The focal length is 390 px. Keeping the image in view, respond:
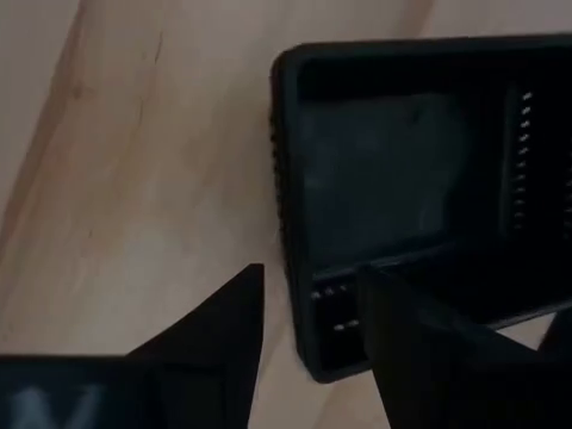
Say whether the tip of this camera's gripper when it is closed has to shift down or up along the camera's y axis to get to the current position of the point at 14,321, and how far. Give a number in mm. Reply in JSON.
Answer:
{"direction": "down", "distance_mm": 27}

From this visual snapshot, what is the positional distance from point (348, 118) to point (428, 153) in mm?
51

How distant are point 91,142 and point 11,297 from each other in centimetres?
7.5

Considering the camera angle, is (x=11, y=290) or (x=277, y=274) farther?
(x=277, y=274)

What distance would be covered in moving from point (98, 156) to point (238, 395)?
0.445 ft

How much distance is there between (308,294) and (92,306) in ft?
0.343

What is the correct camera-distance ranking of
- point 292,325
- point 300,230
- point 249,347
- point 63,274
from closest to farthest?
point 249,347 → point 300,230 → point 63,274 → point 292,325

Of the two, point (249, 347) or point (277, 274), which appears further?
point (277, 274)

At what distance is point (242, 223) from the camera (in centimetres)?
20.0

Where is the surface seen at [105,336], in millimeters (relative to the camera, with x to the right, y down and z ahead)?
(-86, 58, 181)

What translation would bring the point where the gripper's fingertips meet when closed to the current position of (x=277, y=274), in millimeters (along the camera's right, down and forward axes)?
(-14, 13, 102)

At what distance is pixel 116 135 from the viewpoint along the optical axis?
17.0 cm

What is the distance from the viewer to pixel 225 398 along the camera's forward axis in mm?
60

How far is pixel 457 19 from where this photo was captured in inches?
8.23

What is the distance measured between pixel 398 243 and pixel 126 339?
15.2cm

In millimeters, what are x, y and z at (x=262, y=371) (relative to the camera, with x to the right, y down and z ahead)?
(-13, 89, 219)

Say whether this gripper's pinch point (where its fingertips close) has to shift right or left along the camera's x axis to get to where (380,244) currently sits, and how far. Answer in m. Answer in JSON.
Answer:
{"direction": "right", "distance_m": 0.044}

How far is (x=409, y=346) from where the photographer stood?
0.244ft

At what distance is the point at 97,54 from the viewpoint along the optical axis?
0.532 feet

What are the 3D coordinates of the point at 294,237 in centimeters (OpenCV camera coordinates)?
(0.3, 0.8, 13.4)

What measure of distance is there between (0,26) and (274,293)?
170 mm

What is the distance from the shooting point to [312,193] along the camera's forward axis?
7.89 inches

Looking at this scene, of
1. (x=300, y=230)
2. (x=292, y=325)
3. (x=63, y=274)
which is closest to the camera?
(x=300, y=230)

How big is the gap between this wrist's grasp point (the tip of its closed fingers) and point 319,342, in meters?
0.072

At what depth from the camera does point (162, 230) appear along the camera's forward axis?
0.184 meters

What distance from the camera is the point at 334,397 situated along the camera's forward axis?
0.794 ft

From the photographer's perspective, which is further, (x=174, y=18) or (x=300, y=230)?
(x=174, y=18)
